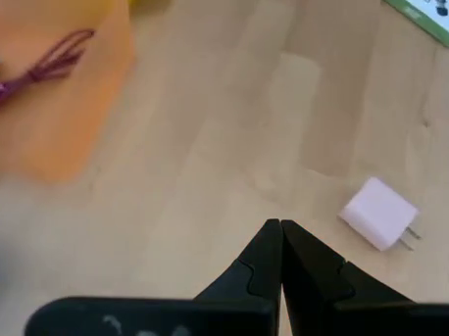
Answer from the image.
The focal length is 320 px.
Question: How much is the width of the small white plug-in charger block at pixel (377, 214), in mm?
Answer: About 43 mm across.

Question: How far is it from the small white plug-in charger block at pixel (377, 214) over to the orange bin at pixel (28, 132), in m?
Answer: It comes to 0.304 m.

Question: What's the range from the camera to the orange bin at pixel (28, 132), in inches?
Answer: Around 11.1 in.

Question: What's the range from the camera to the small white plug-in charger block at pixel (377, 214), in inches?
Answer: Close to 9.3 in.

